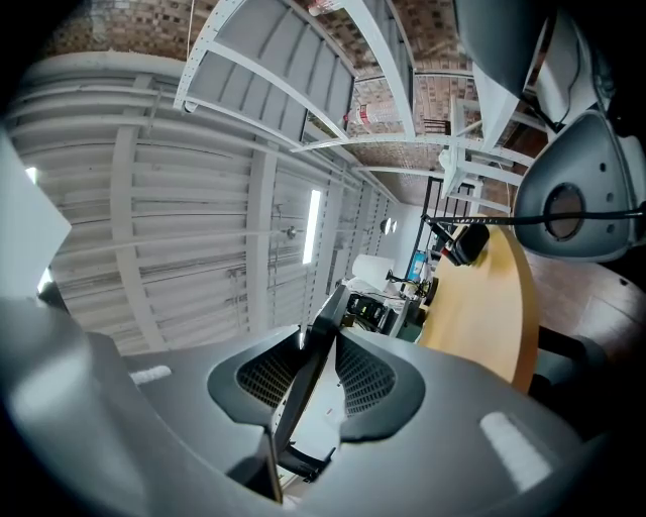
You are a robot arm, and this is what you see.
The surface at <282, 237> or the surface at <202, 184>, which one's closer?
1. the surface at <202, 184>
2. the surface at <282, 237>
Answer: 1
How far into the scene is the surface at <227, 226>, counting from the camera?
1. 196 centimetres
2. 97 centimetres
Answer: 1
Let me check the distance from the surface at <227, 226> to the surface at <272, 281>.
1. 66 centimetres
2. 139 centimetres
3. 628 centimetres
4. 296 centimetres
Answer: 2
